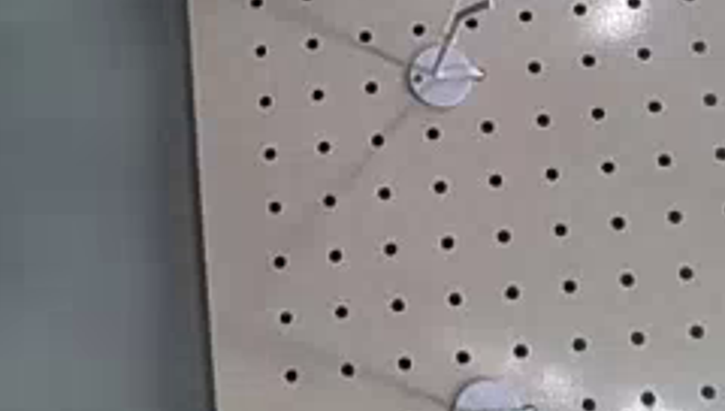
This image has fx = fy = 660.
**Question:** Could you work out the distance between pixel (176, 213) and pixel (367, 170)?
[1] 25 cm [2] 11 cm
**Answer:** [2] 11 cm

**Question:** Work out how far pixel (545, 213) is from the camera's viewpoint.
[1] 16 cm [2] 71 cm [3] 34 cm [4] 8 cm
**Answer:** [3] 34 cm

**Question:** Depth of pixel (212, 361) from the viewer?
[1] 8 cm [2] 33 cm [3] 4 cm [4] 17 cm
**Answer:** [2] 33 cm

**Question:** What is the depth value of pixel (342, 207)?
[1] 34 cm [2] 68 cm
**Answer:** [1] 34 cm

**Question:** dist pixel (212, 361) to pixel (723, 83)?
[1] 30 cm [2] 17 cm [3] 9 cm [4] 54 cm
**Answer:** [1] 30 cm

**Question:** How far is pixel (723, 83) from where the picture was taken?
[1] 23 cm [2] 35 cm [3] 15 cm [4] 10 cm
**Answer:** [2] 35 cm

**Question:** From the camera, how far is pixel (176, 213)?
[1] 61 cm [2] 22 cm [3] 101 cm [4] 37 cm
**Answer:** [4] 37 cm

